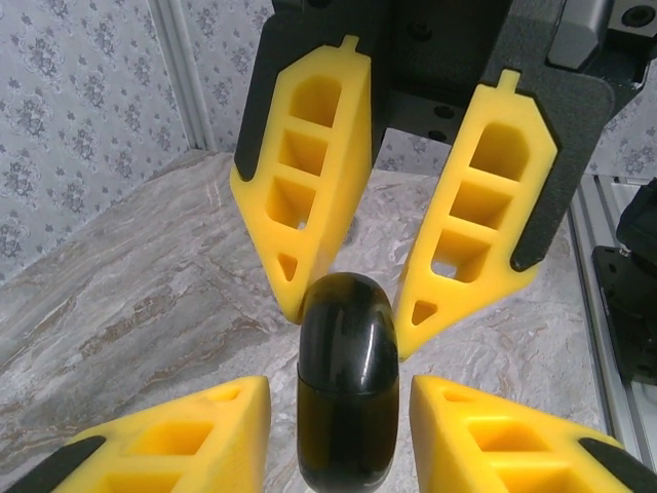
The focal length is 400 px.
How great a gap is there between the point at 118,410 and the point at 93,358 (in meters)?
0.080

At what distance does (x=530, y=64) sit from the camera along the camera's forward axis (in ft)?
0.261

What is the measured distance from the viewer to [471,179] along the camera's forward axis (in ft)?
0.273

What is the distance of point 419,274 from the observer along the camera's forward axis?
8.7cm

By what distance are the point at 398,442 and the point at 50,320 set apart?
1.382 ft

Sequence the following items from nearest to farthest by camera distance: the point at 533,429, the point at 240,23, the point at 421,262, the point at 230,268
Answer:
1. the point at 533,429
2. the point at 421,262
3. the point at 230,268
4. the point at 240,23

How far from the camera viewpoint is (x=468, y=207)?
3.67 inches

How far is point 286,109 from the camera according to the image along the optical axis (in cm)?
9.1

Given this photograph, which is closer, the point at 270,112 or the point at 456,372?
the point at 270,112

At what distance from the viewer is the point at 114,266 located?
54.8cm

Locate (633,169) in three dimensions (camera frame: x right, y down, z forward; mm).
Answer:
(489, -126, 648)

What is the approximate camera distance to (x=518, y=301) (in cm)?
46.0

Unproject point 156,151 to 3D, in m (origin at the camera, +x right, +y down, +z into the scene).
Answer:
(-0.349, -0.188, 0.790)

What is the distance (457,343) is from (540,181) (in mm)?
366

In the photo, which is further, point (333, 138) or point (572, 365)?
point (572, 365)

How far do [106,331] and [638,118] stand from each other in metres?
0.791

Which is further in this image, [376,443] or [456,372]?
[456,372]

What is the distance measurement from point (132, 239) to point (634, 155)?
2.597 ft

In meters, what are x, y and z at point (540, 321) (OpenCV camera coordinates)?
(0.225, 0.081, 0.435)

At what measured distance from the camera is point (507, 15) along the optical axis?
80 millimetres

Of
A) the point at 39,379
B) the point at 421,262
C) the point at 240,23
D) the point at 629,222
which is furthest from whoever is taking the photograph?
the point at 240,23

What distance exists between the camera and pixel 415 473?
321 mm

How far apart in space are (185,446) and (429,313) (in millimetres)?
55
